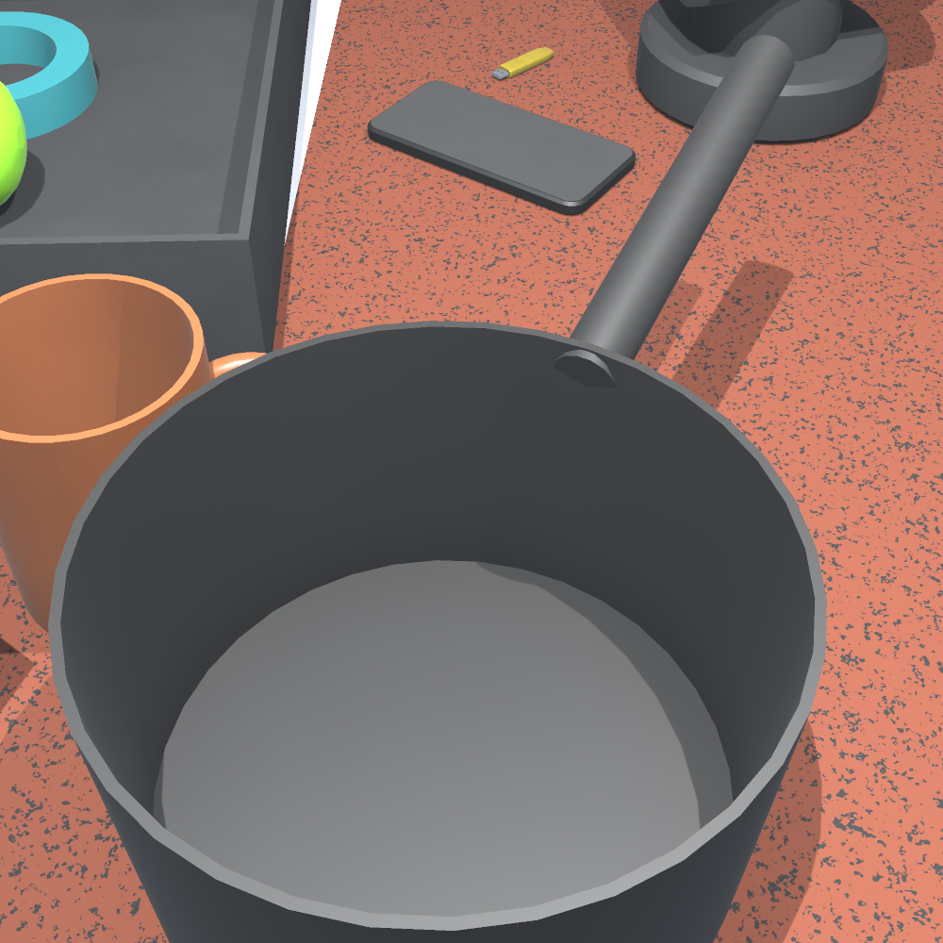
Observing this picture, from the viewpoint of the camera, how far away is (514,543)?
1.501 ft

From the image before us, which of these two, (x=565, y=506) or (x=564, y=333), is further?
(x=564, y=333)

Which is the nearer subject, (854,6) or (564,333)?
(564,333)

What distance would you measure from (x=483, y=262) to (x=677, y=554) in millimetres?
247

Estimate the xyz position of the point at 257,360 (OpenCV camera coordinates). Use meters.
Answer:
(-0.066, -0.034, 0.380)

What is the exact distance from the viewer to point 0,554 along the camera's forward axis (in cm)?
47.5

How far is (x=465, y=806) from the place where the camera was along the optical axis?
1.301 ft

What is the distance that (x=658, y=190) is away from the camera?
0.430 m

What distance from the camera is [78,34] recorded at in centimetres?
71.6

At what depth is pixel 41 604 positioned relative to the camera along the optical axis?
43.5 centimetres

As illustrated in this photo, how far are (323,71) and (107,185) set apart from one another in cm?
16.6

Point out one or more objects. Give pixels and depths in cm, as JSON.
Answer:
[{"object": "phone", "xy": [504, 146], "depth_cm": 66.9}]

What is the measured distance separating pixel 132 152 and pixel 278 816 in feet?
1.365

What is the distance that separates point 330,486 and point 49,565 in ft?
0.319

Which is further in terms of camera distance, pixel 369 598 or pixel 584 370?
pixel 369 598

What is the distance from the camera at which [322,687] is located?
428 mm

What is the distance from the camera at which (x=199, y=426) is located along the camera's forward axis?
14.74 inches

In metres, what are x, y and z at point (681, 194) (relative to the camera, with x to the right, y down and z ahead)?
(0.072, -0.095, 0.421)
